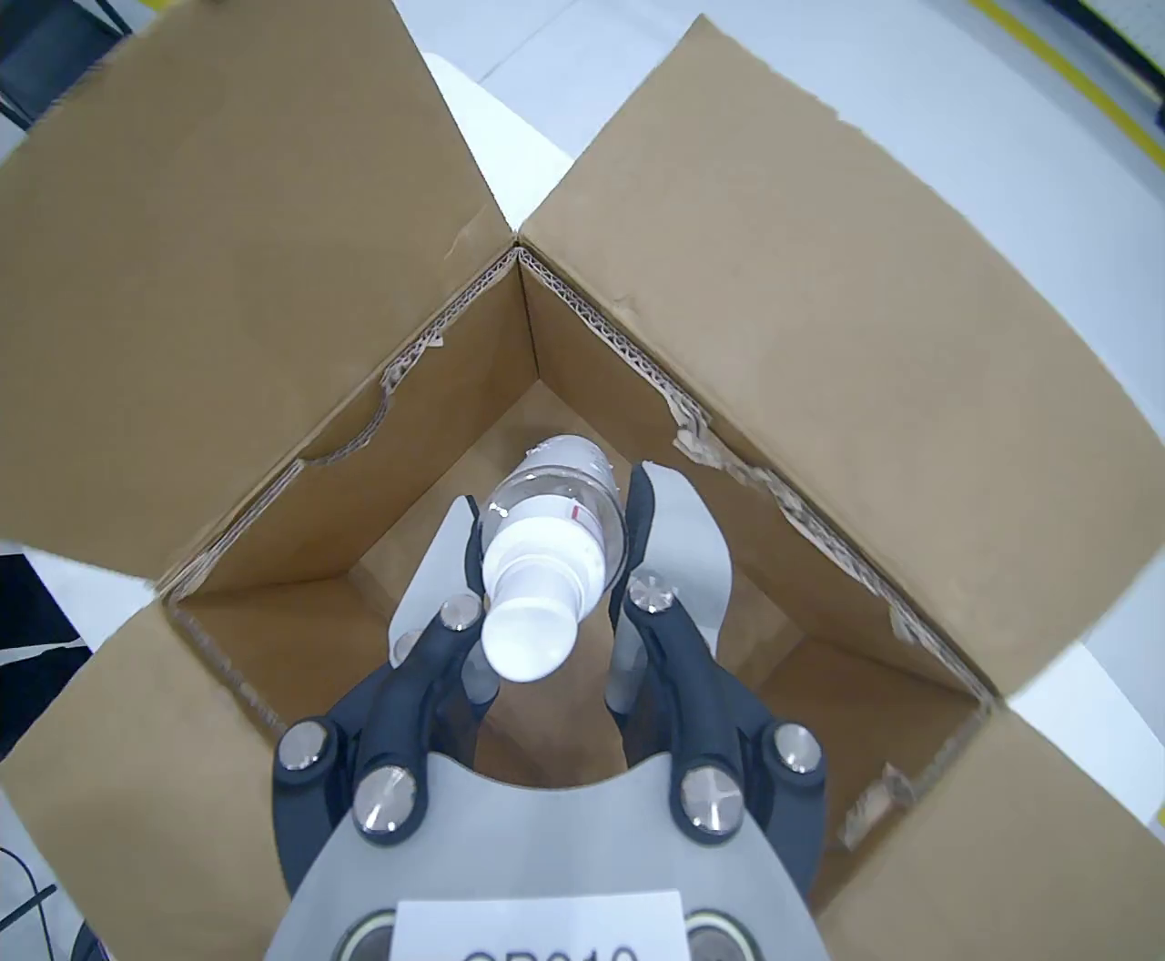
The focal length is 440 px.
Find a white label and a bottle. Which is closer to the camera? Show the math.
White label: pixel (612, 925), depth ≈ 4.7 cm
Bottle: pixel (552, 521), depth ≈ 9.2 cm
Compare the depths: 4.7 < 9.2
Answer: white label
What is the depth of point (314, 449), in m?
0.20
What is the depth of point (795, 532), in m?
0.20
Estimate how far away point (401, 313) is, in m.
0.19
